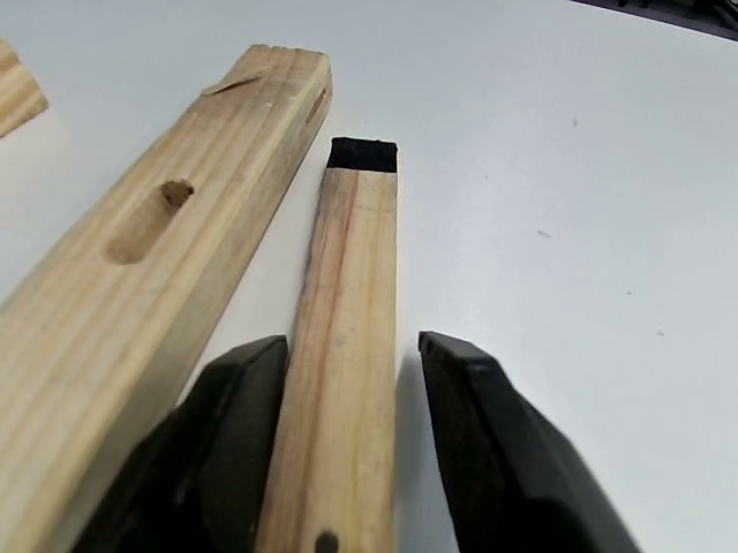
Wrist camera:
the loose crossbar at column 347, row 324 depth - 9.5 centimeters.
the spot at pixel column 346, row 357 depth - 9.0 centimeters.
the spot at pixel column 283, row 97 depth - 13.6 centimeters.
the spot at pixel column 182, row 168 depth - 11.1 centimeters.
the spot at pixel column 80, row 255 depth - 9.2 centimeters.
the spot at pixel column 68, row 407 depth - 7.2 centimeters.
